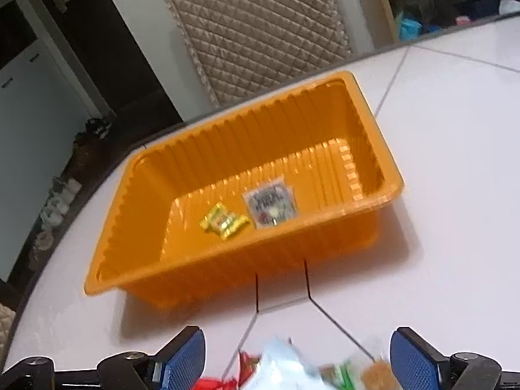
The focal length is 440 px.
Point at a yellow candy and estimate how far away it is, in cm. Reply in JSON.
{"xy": [224, 222], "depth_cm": 42.3}
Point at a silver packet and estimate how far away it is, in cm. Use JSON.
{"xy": [299, 382], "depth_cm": 25.4}
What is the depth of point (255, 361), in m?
0.302
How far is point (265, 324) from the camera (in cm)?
34.2
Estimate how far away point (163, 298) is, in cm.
38.4
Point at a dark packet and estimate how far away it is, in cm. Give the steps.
Location: (271, 206)
Endpoints: (249, 212), (293, 195)
Apparent size = √((293 - 249)² + (212 - 195)²) = 47 px
Actual size ≈ 4.4 cm
Depth = focal length · actual size / apparent size = 440 · 4.4 / 47 = 41.2 cm
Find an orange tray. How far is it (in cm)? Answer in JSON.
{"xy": [375, 154], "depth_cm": 32.9}
